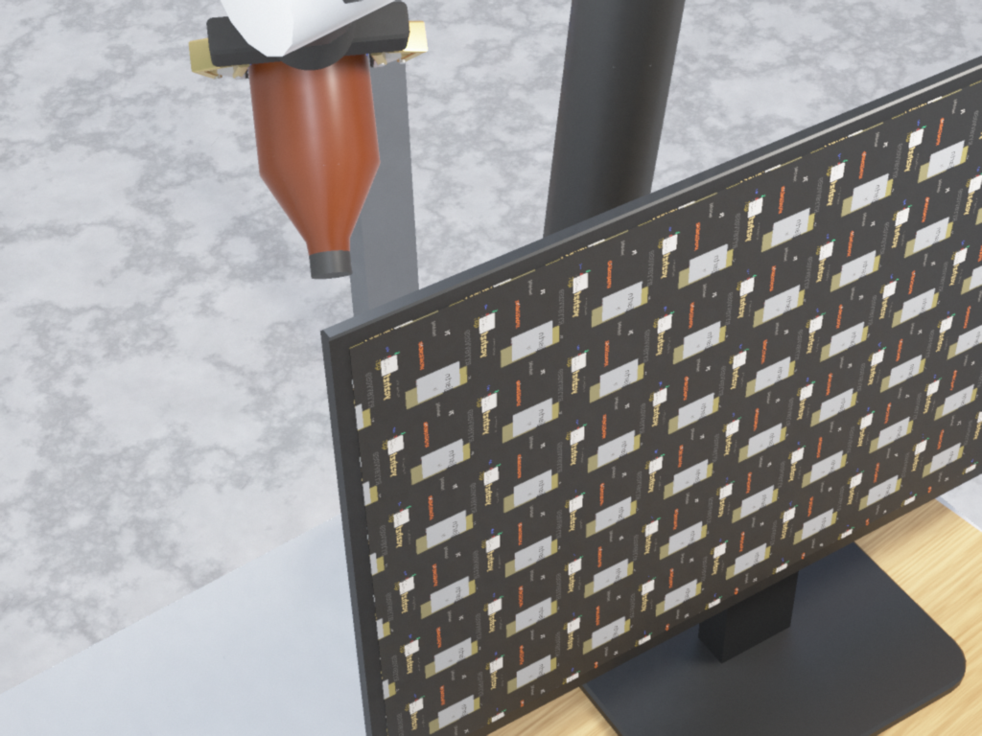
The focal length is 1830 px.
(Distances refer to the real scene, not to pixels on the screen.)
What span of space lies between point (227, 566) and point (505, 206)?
0.83 metres

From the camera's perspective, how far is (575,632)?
1.02 meters

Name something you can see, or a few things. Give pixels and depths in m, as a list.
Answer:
- bottle (317, 151): 1.287 m

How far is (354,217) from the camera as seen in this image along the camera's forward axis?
4.326 feet

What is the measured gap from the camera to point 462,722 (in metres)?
1.01

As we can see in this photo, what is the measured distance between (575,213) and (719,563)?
22.6 centimetres

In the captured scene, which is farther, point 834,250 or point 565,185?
point 565,185

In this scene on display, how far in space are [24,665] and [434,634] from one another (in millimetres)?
1462

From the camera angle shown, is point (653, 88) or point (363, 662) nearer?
point (363, 662)

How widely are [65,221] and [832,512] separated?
2.04m

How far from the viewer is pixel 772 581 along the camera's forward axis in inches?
43.69

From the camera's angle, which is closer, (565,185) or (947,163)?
(947,163)

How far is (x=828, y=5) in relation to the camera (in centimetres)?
332.2

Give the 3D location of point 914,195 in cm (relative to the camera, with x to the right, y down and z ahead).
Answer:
(21.8, -8.9, 94.6)

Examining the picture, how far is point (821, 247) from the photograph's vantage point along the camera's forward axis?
3.045 ft

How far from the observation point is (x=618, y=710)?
3.722 ft

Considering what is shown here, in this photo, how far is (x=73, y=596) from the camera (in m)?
2.36

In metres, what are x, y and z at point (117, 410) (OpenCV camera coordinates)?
(-0.530, 0.061, 2.604)
